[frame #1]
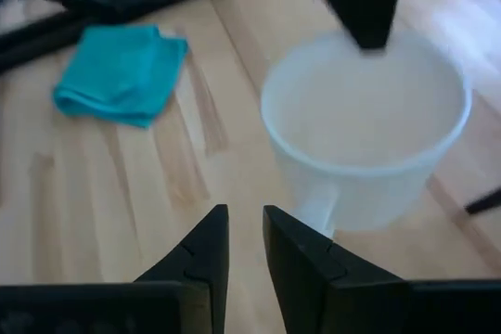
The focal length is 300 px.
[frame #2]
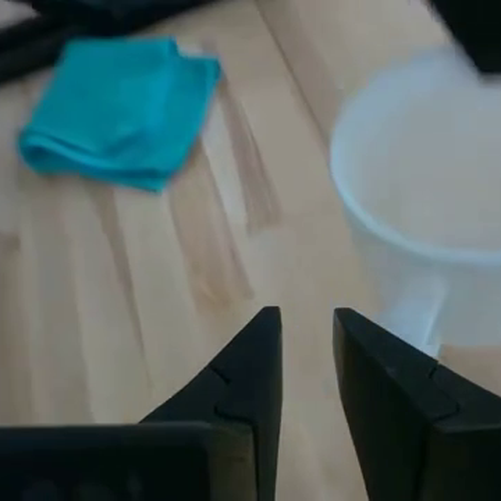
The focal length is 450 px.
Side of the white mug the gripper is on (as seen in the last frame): left
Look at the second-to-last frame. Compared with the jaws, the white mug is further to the right in the image.
